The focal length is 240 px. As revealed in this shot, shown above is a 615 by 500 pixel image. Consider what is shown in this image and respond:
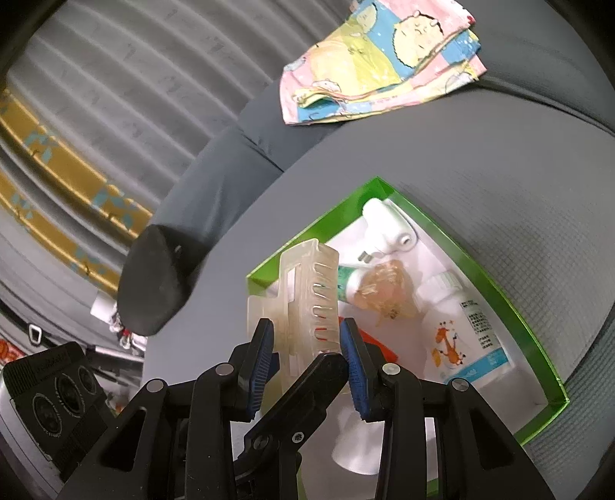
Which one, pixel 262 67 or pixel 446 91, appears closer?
pixel 446 91

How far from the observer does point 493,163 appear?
230 millimetres

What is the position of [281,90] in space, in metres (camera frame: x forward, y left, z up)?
(0.517, 0.067, 0.469)

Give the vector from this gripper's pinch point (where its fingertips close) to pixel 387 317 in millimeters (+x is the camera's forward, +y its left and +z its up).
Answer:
(89, -78, -16)

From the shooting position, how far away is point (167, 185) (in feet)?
3.179

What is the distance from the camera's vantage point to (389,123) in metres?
0.432

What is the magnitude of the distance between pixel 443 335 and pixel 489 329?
0.035m

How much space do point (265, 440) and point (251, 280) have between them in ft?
0.769

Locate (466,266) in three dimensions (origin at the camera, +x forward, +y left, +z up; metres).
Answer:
(0.146, -0.117, -0.002)

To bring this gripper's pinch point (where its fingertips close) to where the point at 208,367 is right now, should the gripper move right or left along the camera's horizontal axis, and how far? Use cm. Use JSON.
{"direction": "left", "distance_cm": 18.0}

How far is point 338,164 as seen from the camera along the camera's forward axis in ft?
1.511

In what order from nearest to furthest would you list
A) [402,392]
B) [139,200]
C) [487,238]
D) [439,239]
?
[402,392], [439,239], [487,238], [139,200]

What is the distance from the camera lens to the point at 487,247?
195 mm

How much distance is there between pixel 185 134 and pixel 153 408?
114.2cm

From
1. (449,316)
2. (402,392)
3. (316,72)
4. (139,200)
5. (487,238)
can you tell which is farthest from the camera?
(139,200)

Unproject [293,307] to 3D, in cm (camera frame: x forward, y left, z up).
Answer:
(12.1, 0.6, -2.2)

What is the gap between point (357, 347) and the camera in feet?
0.296

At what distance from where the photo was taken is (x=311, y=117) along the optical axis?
20.62 inches

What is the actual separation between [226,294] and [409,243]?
1.199ft

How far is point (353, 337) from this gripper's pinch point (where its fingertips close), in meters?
0.038

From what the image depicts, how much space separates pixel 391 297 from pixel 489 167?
23.7 cm

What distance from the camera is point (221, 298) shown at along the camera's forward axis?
0.471 metres

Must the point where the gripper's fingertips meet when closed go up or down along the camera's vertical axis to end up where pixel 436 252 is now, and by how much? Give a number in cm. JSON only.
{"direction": "up", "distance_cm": 4.8}

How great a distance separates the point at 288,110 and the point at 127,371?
169.8 cm

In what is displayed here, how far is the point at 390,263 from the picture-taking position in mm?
240

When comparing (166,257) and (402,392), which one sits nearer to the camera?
(402,392)

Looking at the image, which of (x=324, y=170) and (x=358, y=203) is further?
(x=324, y=170)
